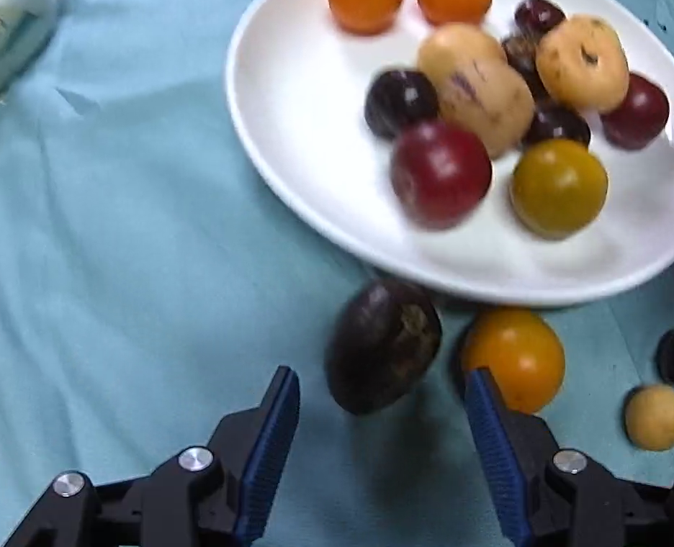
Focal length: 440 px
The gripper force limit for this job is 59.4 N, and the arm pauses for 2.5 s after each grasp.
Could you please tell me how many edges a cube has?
A cube has twelve edges.

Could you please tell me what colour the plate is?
White

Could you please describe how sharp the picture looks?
Slightly soft and blurry

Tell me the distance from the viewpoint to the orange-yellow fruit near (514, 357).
roughly 13.5 centimeters

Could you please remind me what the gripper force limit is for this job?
The gripper force limit is 59.4 N.

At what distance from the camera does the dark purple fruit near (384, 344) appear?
roughly 12.4 centimeters

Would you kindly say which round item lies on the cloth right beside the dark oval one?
The orange round one

